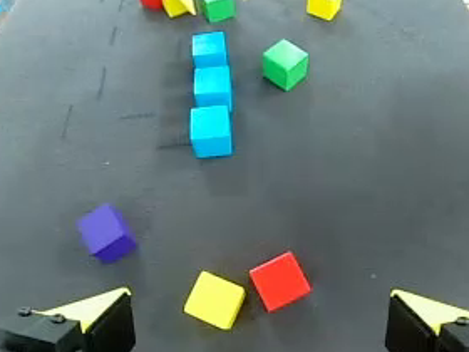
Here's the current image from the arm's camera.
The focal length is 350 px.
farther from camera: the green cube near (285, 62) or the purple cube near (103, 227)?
green cube
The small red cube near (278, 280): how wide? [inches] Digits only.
1.2
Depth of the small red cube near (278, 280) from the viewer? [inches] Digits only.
8.6
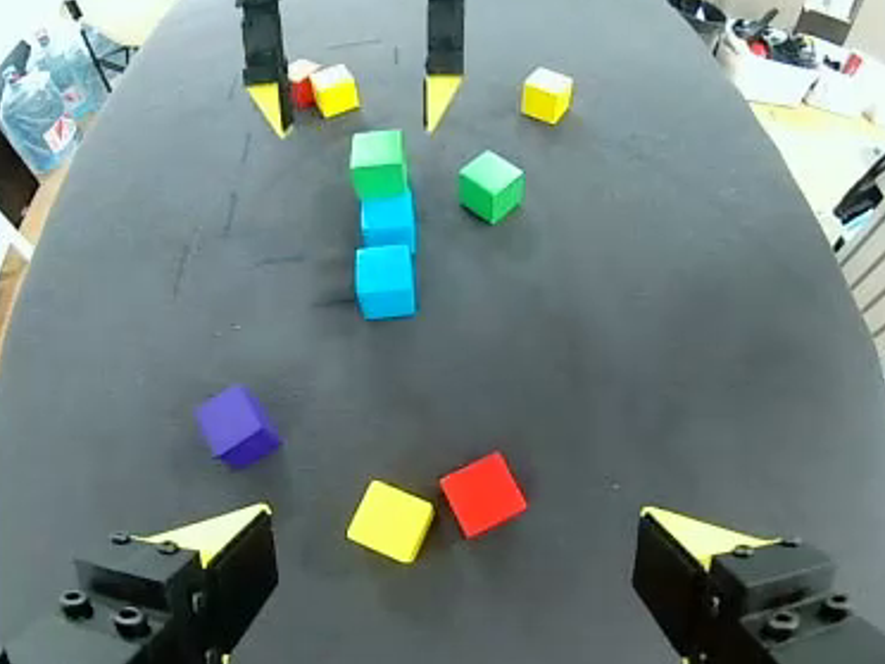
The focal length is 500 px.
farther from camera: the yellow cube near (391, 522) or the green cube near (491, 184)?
green cube
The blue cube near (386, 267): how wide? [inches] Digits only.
1.2
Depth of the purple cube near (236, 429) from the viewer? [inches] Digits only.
9.2
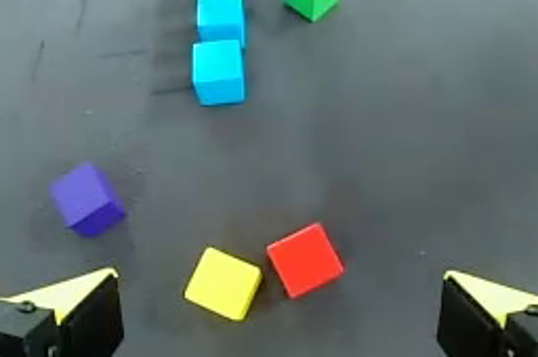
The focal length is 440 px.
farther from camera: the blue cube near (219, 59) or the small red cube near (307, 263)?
blue cube
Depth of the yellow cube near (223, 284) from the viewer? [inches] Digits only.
8.3
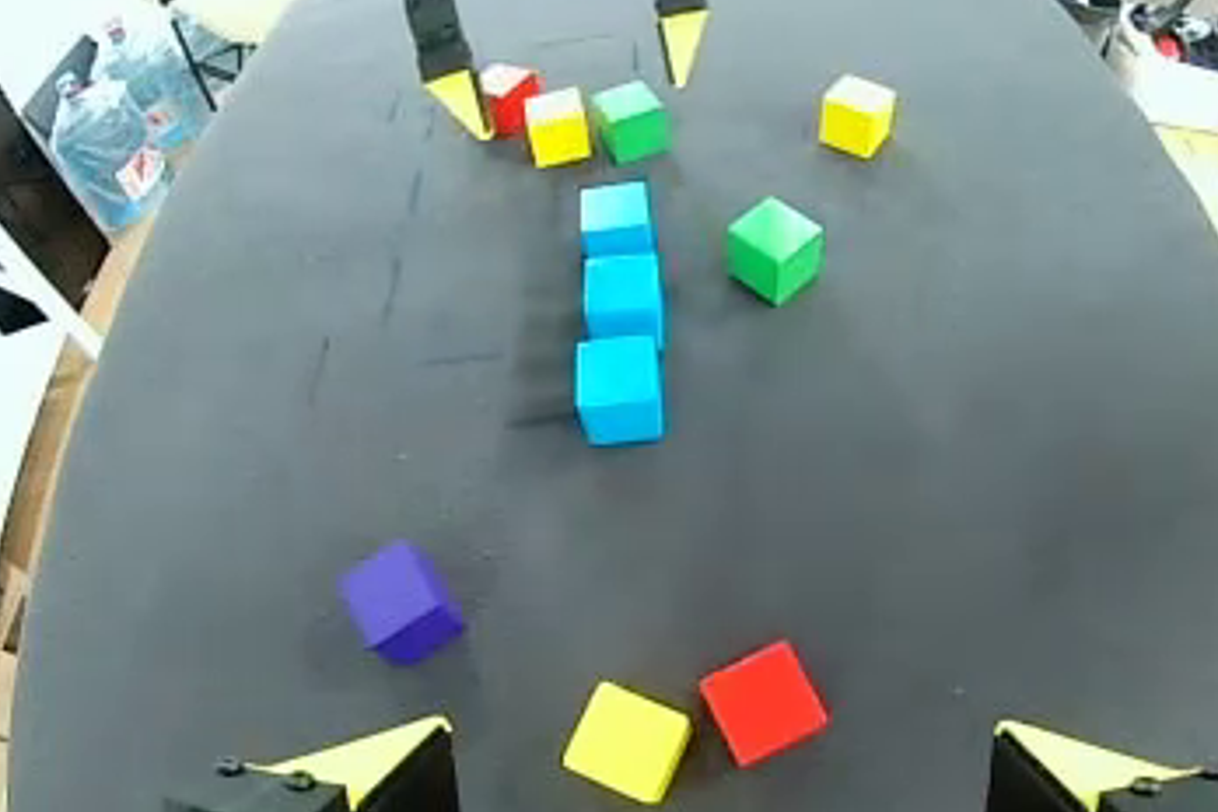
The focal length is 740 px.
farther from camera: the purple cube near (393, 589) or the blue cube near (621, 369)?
blue cube
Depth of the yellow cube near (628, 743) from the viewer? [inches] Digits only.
8.4
